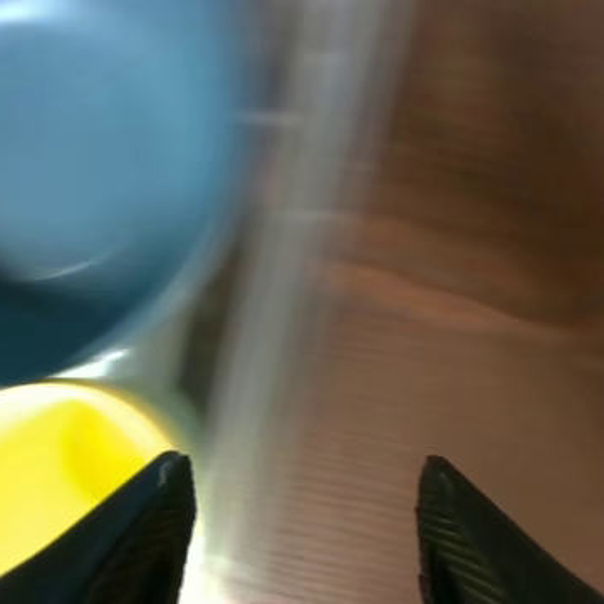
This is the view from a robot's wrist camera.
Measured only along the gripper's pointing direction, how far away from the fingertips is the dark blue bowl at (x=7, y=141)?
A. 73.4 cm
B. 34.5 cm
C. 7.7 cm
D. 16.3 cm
D.
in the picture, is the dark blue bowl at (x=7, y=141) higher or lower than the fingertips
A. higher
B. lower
A.
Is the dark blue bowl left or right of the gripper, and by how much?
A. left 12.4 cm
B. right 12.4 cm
A.
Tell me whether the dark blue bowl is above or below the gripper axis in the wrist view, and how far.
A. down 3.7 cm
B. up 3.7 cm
B.
